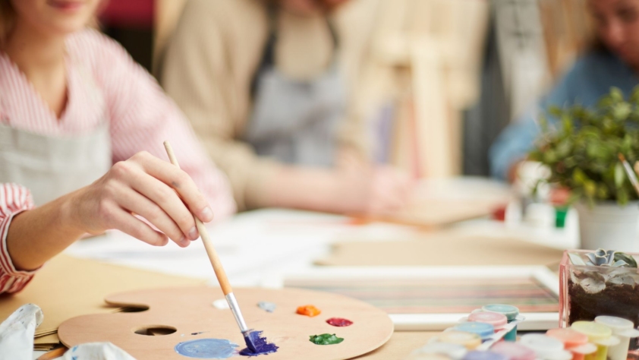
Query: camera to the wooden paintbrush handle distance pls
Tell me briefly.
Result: 88.7 centimeters, roughly.
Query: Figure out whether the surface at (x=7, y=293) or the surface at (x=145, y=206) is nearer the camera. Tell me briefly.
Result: Closer: the surface at (x=145, y=206)
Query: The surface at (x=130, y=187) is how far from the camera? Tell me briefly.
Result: Roughly 89.8 centimeters.
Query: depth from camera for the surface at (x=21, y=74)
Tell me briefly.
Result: Close to 128.6 centimeters.
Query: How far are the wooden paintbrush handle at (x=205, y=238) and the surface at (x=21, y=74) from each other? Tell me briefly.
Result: Estimated: 53.9 centimeters.
